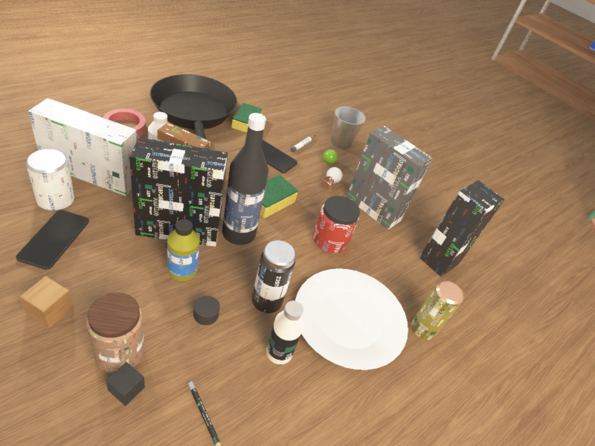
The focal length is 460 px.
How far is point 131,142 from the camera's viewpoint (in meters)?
0.966

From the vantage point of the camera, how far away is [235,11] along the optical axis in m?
1.862

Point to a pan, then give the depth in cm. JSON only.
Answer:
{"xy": [193, 101], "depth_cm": 134.0}

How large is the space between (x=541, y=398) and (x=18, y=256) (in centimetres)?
103.0

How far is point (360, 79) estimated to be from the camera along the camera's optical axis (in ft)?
5.443

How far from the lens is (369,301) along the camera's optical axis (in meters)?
0.952

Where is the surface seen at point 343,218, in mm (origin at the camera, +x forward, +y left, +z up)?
(960, -98, 9)

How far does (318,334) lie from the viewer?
0.867 m

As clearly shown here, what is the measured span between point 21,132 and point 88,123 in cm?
27.8

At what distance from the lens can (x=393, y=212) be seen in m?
1.086

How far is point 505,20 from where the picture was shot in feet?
8.222

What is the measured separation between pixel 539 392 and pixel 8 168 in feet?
3.966

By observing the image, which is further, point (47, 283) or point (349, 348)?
point (349, 348)

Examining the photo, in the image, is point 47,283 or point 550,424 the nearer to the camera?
point 47,283

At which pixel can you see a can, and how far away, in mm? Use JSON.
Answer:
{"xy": [436, 310], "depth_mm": 849}

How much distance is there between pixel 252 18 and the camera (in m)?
1.850

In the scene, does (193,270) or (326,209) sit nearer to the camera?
(193,270)

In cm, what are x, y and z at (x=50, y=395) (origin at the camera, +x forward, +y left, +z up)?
(70.5, 38.2, -26.7)

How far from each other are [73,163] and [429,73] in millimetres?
1382

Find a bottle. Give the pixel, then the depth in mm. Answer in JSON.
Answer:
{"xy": [285, 333], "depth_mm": 747}
